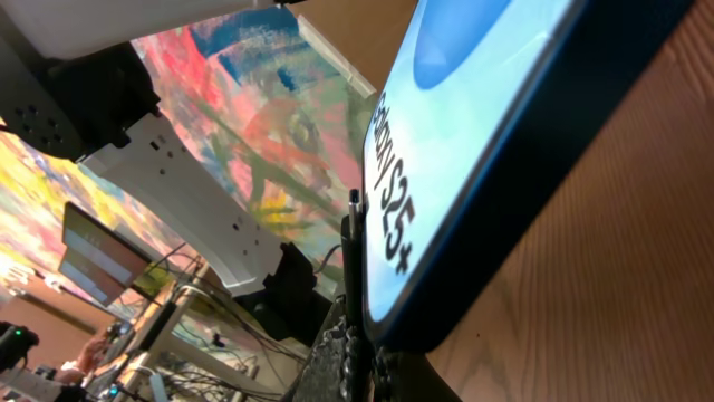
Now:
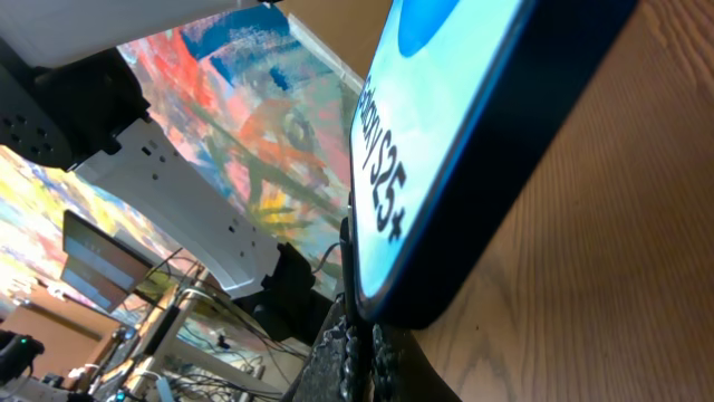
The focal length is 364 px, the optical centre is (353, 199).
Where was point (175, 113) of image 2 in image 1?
[181, 109]
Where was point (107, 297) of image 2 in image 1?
[104, 291]
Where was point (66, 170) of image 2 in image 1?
[74, 161]
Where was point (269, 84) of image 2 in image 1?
[276, 84]
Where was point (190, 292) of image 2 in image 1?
[187, 288]
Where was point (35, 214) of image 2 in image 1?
[35, 205]
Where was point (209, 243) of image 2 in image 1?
[213, 240]
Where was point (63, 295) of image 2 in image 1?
[59, 287]
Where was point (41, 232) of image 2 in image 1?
[41, 223]
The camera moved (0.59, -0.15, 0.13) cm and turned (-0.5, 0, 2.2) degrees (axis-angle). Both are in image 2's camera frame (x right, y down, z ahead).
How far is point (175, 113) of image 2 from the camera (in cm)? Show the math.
Match in image 1: (181, 109)
Lens distortion: small
Corrected for the turn = (181, 109) rotated by (0.5, 0, -2.2) degrees = (177, 112)
Disparity in x = 177 - 175 = 2 px, too small to triangulate
Depth by eye: about 108.1 cm
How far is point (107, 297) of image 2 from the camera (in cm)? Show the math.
Match in image 1: (104, 291)
Lens distortion: small
Corrected for the turn = (104, 291) rotated by (0.5, 0, -2.2) degrees = (108, 297)
Disparity in x = 108 - 107 = 1 px, too small to triangulate
Depth by eye: about 201.3 cm
